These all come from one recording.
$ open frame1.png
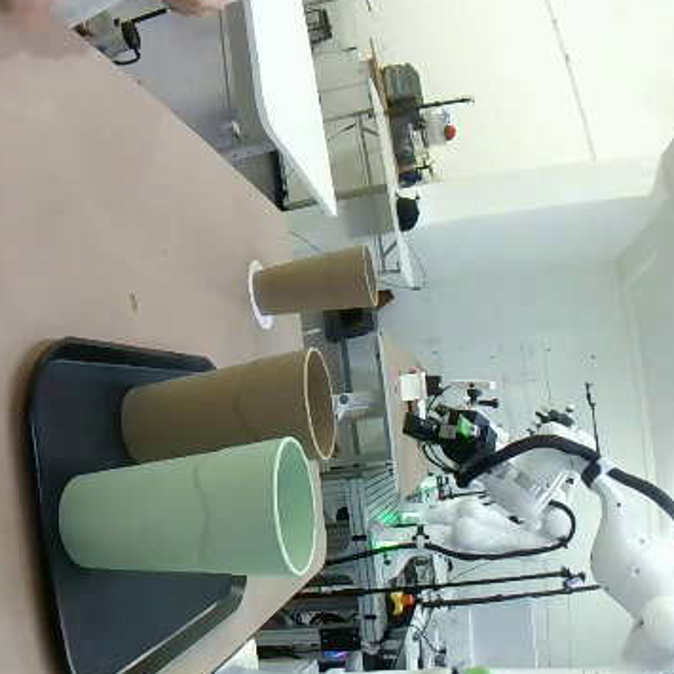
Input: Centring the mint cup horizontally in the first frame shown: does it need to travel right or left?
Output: Right
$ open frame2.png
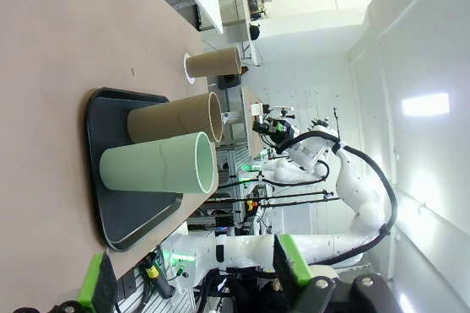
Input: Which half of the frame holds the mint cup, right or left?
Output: Left
